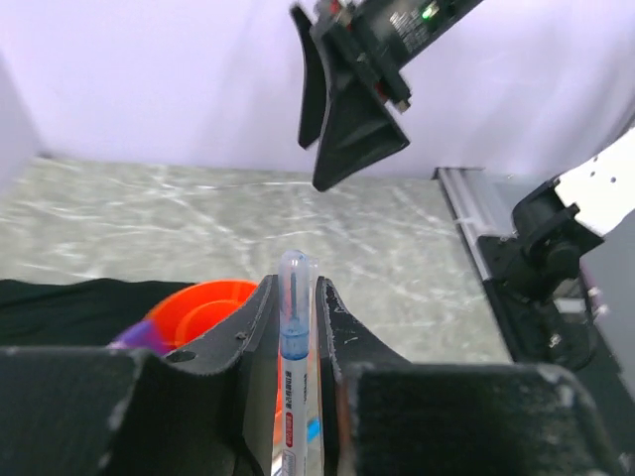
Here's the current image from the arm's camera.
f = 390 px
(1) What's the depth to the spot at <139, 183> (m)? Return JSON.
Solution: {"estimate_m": 0.626}
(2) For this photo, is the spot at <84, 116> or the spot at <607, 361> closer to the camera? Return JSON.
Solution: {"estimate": "spot at <607, 361>"}
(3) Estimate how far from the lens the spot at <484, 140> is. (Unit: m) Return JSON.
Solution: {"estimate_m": 0.693}
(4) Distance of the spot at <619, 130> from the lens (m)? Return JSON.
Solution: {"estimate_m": 0.674}
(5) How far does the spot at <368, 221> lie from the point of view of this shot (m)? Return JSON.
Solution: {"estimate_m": 0.605}
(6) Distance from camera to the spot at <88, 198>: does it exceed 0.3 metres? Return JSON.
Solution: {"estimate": true}
